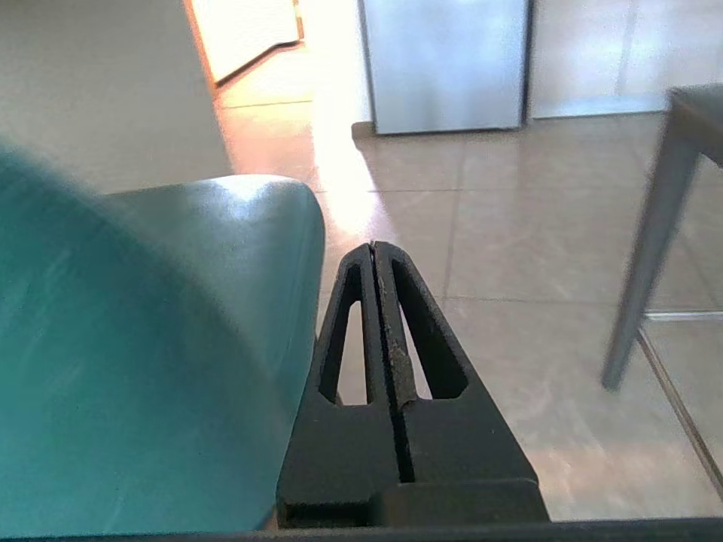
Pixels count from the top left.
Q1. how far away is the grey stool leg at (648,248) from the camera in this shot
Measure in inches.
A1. 30.5 inches

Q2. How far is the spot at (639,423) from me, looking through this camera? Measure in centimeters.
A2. 90.4 centimeters

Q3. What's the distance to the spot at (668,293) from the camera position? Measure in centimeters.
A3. 117.8 centimeters

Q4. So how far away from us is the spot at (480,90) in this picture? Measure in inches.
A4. 78.9 inches

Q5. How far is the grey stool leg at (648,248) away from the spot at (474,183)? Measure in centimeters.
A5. 101.8 centimeters

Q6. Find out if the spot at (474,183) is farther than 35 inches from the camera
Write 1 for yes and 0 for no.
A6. 1

